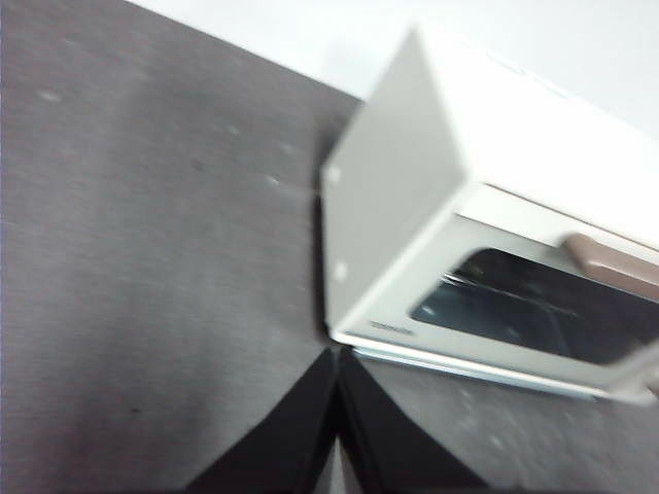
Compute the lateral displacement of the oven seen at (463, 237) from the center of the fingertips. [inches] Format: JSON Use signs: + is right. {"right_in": 3.0}
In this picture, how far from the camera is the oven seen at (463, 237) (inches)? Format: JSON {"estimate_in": 11.2}
